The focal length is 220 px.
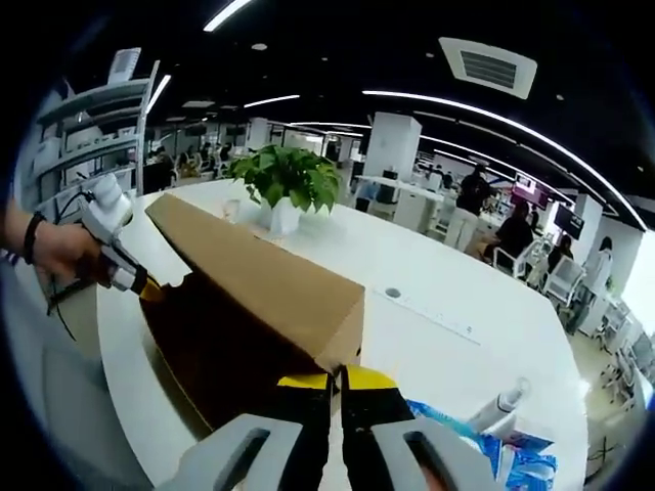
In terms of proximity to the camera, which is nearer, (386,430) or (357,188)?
(386,430)

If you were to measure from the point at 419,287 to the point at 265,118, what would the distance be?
6.65 metres

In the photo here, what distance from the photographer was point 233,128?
15.519ft

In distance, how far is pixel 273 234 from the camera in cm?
69.6

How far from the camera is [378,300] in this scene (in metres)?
0.48

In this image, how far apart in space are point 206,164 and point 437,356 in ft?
18.66

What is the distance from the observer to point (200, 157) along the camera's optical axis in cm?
414.1

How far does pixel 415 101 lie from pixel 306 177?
189.94 inches

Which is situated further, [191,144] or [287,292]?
[191,144]

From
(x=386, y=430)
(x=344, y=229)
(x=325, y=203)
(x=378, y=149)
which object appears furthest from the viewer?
(x=378, y=149)

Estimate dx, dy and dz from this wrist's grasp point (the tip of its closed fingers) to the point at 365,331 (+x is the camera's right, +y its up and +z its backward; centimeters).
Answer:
(4.4, -7.1, -25.8)

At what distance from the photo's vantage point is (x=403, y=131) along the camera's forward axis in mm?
4465

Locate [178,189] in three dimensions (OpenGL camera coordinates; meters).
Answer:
(-1.076, 0.506, -1.128)

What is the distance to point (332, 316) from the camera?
0.09m

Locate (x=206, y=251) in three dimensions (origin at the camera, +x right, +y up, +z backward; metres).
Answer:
(-0.088, 0.009, -0.128)

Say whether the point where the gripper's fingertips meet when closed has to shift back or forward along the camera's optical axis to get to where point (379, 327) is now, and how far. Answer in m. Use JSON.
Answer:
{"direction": "forward", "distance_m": 0.275}

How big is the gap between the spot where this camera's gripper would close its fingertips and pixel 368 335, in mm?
270

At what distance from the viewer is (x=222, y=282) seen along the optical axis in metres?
0.11

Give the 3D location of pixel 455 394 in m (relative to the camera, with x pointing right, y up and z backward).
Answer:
(0.200, -0.219, -0.274)

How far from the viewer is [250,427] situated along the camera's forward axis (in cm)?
5.1

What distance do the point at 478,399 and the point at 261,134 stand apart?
6.84m

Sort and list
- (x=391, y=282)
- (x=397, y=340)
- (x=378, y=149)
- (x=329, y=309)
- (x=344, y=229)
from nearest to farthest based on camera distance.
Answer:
(x=329, y=309) < (x=397, y=340) < (x=391, y=282) < (x=344, y=229) < (x=378, y=149)

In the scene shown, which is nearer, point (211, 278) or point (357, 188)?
point (211, 278)

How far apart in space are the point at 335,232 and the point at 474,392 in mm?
675

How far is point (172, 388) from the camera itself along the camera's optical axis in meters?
0.20

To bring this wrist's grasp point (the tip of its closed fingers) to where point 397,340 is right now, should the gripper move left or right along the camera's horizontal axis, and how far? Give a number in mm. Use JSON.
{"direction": "right", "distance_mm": 104}

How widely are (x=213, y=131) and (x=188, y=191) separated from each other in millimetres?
5173
